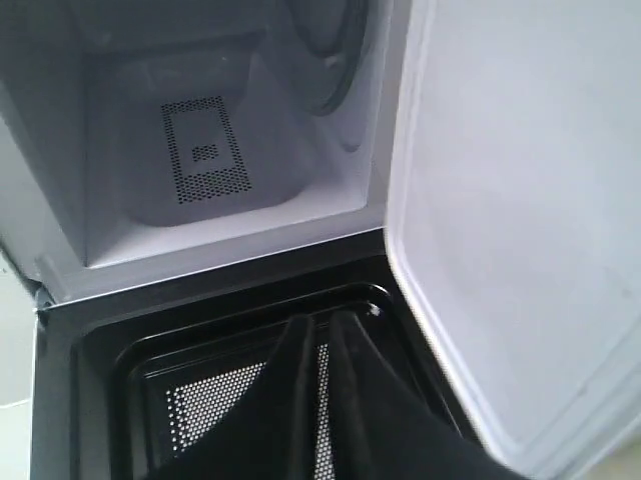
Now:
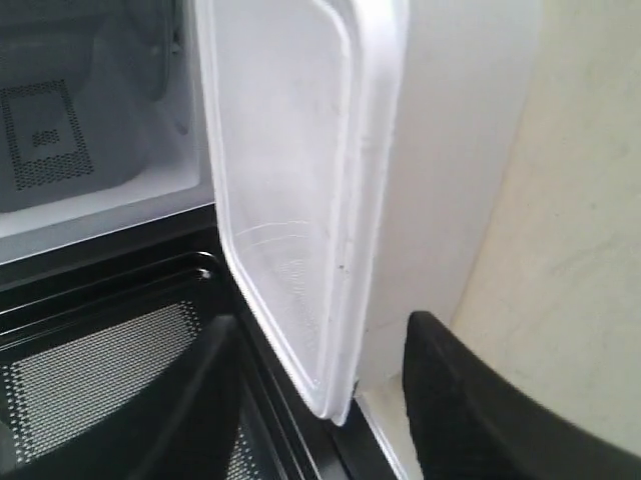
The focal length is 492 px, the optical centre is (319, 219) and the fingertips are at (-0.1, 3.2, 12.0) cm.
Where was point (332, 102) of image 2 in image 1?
out of view
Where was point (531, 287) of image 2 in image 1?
out of view
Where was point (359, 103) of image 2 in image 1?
out of view
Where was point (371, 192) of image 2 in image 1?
out of view
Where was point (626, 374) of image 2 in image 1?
out of view
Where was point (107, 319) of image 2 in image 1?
[269, 350]
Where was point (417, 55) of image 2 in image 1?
out of view
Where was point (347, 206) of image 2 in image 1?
out of view
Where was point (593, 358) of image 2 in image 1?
out of view
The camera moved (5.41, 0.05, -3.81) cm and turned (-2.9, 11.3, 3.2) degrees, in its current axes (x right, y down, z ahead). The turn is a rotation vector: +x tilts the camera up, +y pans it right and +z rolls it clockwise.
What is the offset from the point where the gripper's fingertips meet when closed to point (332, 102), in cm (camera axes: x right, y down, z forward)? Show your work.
Match in image 1: out of view, so can't triangulate
Depth ≈ 13.9 cm
Right of the camera = (x - centre x) × depth / focal length = (332 - 319) × 13.9 / 492 = 0.4 cm
Down from the camera = (y - centre y) × depth / focal length = (102 - 219) × 13.9 / 492 = -3.3 cm
Offset = (right, down, depth) - fingertips = (0.4, -3.3, 13.9) - (-0.1, 3.2, 12.0) = (0.5, -6.5, 1.9) cm
Between the fingers? no
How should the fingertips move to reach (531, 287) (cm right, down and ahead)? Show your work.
Match in image 1: out of view, so can't triangulate
Depth ≈ 17.3 cm
Right of the camera = (x - centre x) × depth / focal length = (531 - 319) × 17.3 / 492 = 7.5 cm
Down from the camera = (y - centre y) × depth / focal length = (287 - 219) × 17.3 / 492 = 2.4 cm
Offset = (right, down, depth) - fingertips = (7.5, 2.4, 17.3) - (-0.1, 3.2, 12.0) = (7.6, -0.8, 5.3) cm
Between the fingers? no
